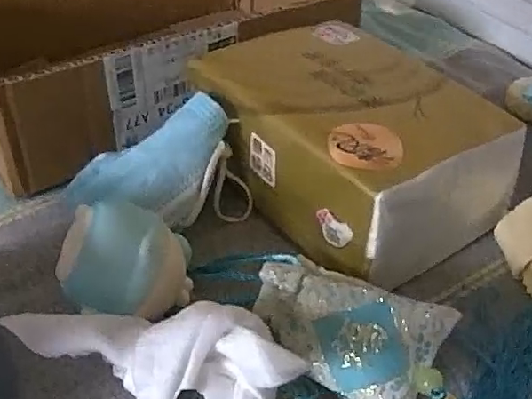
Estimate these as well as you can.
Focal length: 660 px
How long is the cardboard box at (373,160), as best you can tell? Around 6.2 inches.
